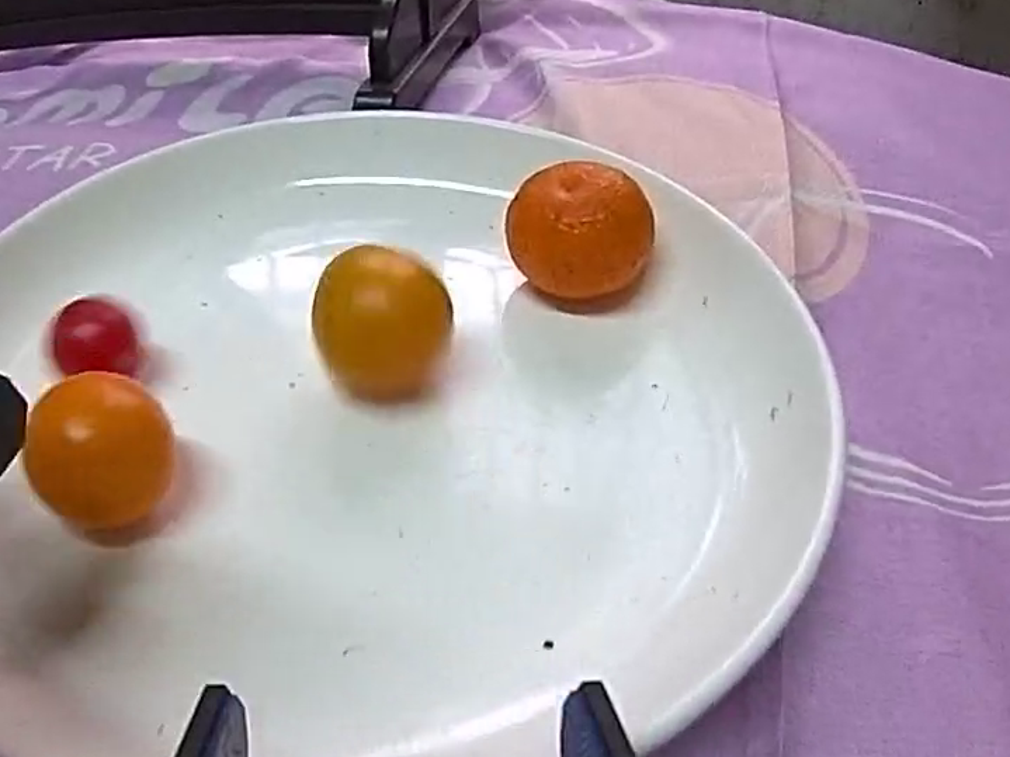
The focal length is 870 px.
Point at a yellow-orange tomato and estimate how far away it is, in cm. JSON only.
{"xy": [379, 319], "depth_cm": 21.8}
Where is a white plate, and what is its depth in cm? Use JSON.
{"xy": [718, 555], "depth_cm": 18.4}
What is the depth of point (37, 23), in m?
0.401
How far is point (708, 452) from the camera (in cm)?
21.0
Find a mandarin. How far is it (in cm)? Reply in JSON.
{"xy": [580, 231], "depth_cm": 23.3}
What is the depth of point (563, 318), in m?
0.251
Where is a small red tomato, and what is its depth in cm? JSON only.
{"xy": [94, 337], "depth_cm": 22.4}
